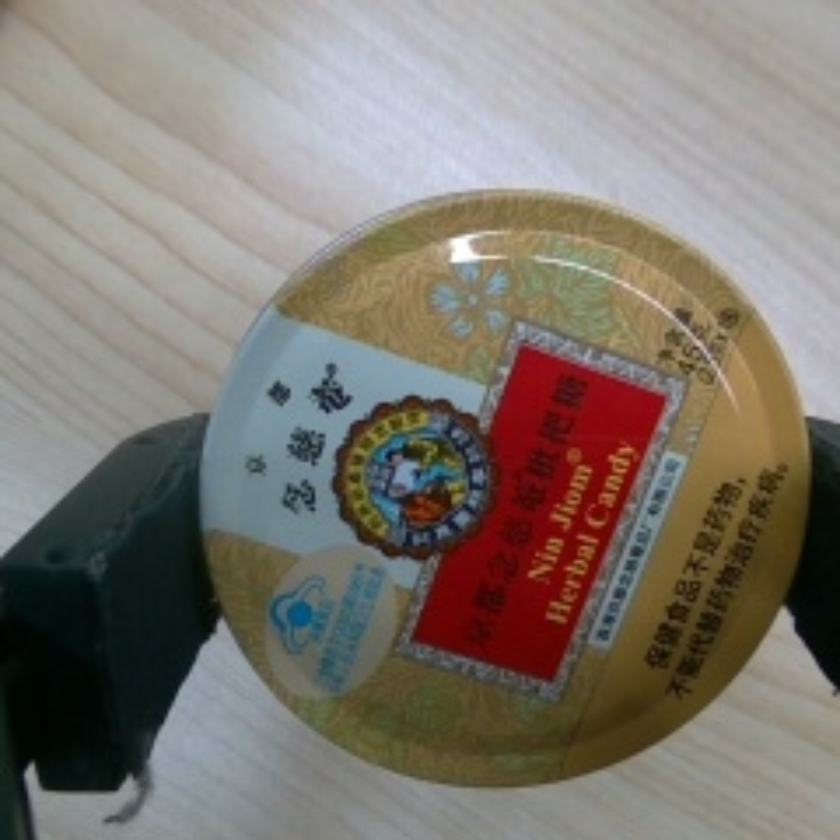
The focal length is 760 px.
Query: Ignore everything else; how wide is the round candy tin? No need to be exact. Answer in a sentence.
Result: The round candy tin is roughly 6 cm across.
